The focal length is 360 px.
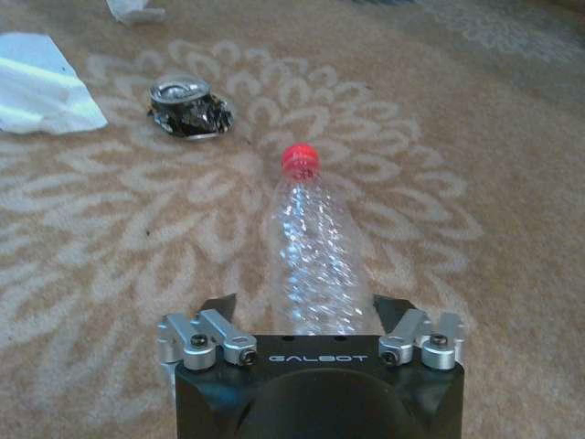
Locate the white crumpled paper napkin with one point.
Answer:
(42, 84)

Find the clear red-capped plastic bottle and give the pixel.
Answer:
(311, 251)

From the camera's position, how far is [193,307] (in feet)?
0.839
